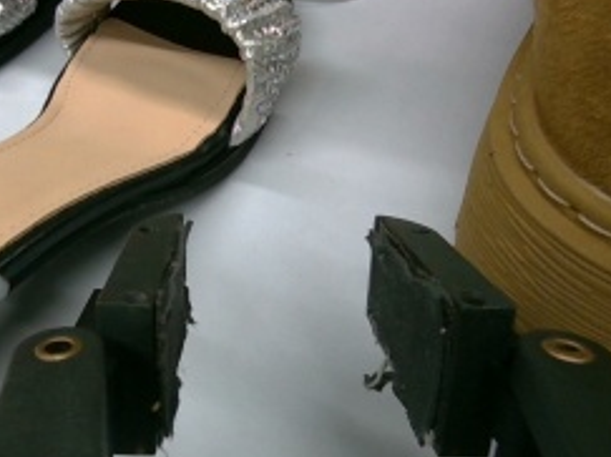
the mat at (x=302, y=234) distance from pixel (x=204, y=337) = 4.2 centimeters
farther item, pixel (x=46, y=124) vs pixel (x=204, y=337) = pixel (x=46, y=124)
farther one between pixel (x=373, y=79) and the mat at (x=302, y=234) = pixel (x=373, y=79)
depth reading for pixel (x=104, y=156) = 15.3 centimeters
depth of pixel (x=16, y=375) = 6.0 centimeters
pixel (x=378, y=156) depth value = 18.1 centimeters
pixel (x=287, y=382) distance from lens = 13.7 centimeters
